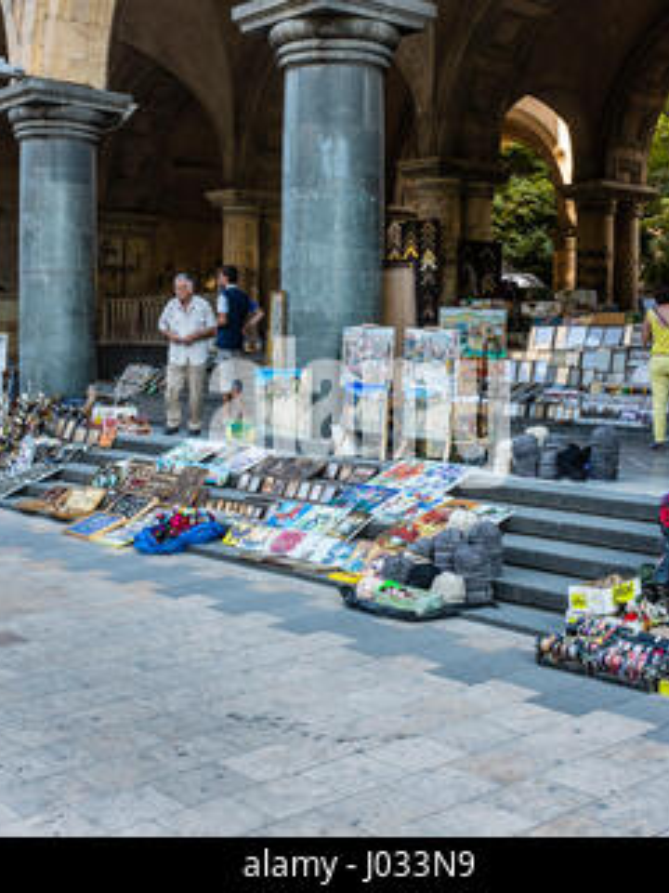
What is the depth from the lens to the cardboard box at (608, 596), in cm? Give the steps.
Edge pixels: (566, 597), (641, 594)
Physical span across the line of sight ~ 38.4 cm
Apparent span = sqrt((641 - 566)**2 + (597 - 594)**2) = 75 px
Focal length ~ 1190 px
Distance = focal length * physical span / apparent span = 1190 * 38.4 / 75 = 609.3 cm
